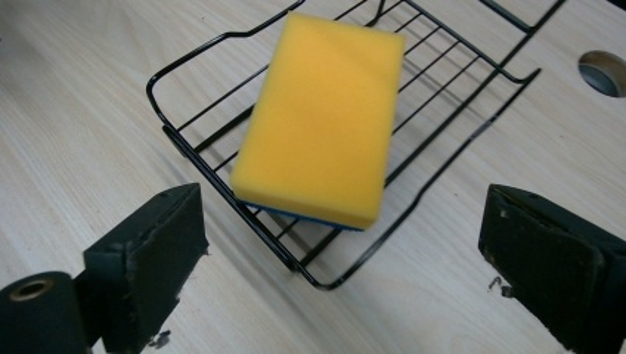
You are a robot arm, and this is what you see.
please estimate depth for point (22,288)
I need it in centimetres.
5.3 cm

Let me know the depth of point (572,270). I need it in centimetres.
6.4 cm

What's the depth of point (607,211) in this frame in centimetres?
22.1 cm

